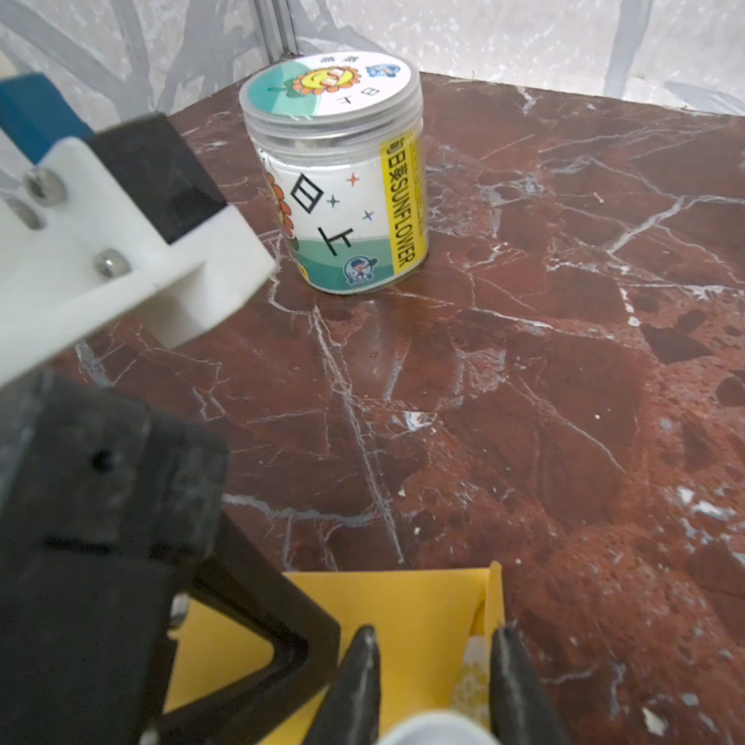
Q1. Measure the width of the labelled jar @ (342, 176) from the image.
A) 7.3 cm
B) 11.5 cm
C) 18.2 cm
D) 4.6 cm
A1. A) 7.3 cm

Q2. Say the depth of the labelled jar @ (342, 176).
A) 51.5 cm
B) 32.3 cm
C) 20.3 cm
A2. C) 20.3 cm

